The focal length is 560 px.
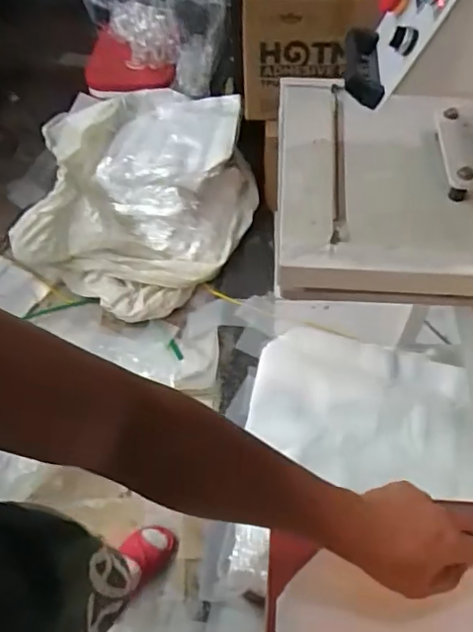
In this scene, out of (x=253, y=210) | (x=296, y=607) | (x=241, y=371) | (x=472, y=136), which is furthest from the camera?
(x=253, y=210)

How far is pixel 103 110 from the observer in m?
2.019

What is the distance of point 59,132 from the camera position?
211.6cm

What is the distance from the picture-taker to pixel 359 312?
176.4 cm

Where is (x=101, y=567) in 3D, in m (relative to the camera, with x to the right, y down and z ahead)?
(-0.204, 0.378, 0.843)

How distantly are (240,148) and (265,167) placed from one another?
15.4cm

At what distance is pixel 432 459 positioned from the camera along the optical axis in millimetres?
998

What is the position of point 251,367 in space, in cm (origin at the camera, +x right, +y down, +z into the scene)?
(4.5, 15.5, 167.3)

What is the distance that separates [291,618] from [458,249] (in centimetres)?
48.6

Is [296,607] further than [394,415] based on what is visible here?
No

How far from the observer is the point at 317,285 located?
0.739 metres

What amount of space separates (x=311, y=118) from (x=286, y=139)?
2.59 inches

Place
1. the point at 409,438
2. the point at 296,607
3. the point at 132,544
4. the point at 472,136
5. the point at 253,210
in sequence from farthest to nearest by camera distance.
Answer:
1. the point at 253,210
2. the point at 132,544
3. the point at 409,438
4. the point at 472,136
5. the point at 296,607

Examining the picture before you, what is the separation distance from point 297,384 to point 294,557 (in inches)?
22.54

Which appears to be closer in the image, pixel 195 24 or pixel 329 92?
pixel 329 92

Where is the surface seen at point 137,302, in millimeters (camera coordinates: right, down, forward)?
(-317, -43, 1806)

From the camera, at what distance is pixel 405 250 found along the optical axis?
2.378 ft

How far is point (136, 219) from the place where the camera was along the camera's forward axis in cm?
180.9

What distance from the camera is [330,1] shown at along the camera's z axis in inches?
57.12

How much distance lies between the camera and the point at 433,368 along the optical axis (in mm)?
1131

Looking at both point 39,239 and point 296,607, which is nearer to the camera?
point 296,607

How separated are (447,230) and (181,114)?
1.376 meters

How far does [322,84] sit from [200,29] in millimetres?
1253
